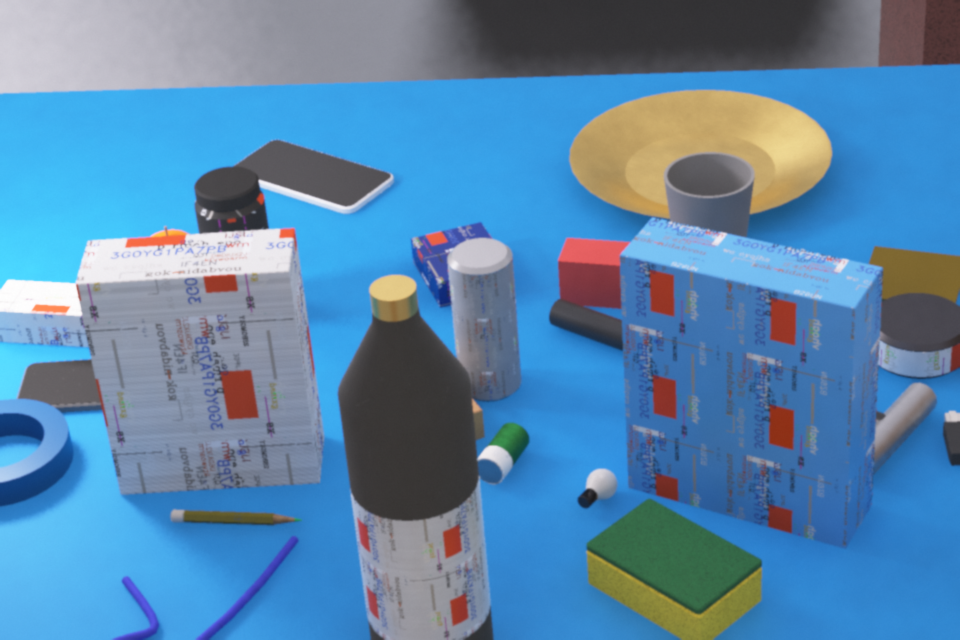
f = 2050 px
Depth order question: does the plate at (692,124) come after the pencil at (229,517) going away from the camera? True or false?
True.
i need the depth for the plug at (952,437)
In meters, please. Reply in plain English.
Around 1.62 meters.
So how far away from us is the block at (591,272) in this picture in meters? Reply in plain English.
Roughly 1.81 meters from the viewpoint.
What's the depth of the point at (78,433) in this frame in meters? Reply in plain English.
Looks like 1.73 meters.
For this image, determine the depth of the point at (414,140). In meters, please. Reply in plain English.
That's 2.11 meters.
